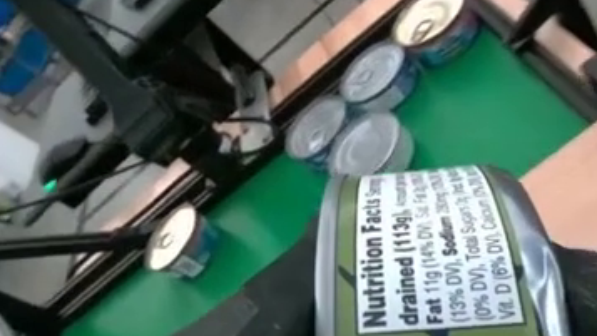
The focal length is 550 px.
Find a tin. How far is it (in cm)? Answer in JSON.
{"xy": [440, 300], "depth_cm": 7.9}
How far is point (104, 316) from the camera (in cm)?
71.8
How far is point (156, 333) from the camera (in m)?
0.62
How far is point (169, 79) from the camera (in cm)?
92.8
